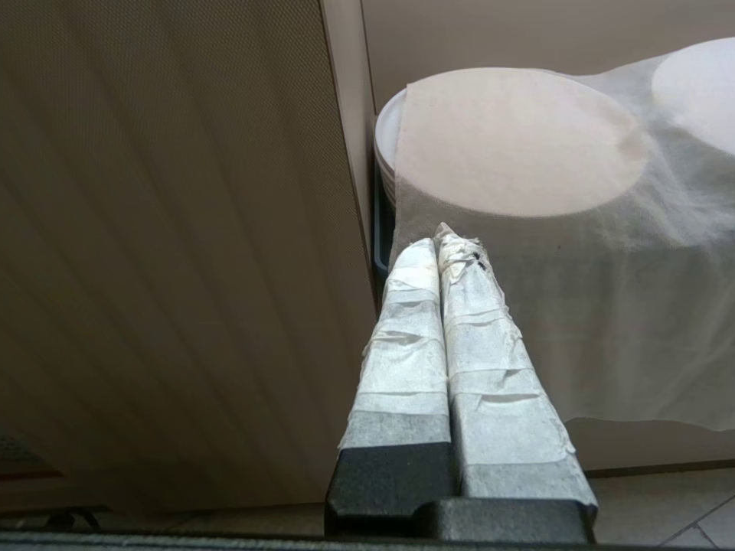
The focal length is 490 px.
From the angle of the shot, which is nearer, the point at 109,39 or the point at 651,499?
the point at 109,39

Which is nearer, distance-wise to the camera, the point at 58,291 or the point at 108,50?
the point at 108,50

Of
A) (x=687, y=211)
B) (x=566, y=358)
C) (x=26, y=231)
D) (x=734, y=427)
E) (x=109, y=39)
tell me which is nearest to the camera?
(x=109, y=39)

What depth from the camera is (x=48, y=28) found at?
232 mm

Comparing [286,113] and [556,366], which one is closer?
[286,113]

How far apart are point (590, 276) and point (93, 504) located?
0.748 m

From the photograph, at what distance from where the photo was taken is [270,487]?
0.651 metres

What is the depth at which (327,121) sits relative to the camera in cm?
25.9

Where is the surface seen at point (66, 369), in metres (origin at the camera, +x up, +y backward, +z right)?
(-0.082, -0.442, -0.262)

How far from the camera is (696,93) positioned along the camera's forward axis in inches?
16.77

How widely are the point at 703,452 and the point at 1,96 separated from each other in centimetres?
74.3

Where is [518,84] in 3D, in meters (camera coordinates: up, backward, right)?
(0.190, -0.478, 0.152)

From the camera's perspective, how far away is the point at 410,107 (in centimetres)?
44.4

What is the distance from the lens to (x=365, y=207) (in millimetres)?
353

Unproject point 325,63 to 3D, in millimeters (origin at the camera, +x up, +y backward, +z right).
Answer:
(102, -237, -19)

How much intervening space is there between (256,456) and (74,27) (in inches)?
18.46

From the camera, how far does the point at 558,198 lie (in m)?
0.358

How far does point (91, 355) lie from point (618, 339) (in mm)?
447

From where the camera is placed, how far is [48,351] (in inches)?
16.64

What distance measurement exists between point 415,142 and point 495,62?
27.4 centimetres

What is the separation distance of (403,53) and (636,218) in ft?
1.185

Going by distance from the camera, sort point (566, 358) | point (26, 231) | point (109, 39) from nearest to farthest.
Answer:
1. point (109, 39)
2. point (26, 231)
3. point (566, 358)

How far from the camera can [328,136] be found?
266mm
